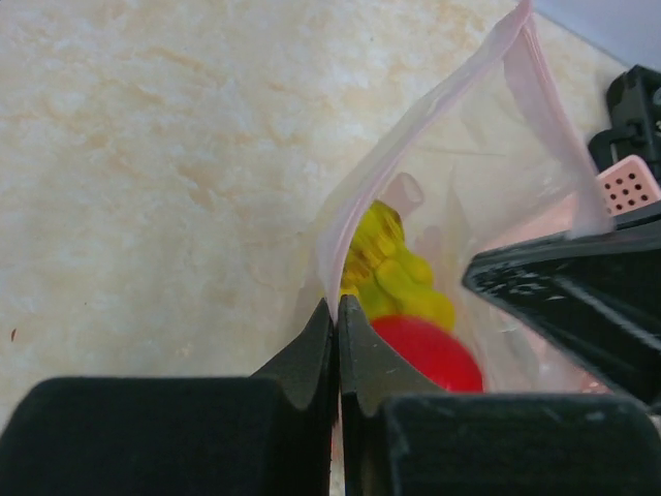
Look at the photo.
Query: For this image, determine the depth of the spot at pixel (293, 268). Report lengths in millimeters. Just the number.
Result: 418
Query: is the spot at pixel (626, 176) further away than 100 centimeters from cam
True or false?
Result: False.
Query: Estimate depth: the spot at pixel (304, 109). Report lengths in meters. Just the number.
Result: 0.464
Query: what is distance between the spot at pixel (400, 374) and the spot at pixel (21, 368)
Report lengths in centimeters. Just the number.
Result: 34.7
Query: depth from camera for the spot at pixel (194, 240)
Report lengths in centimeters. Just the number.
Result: 39.3
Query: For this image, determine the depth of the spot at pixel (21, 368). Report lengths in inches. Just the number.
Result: 12.9
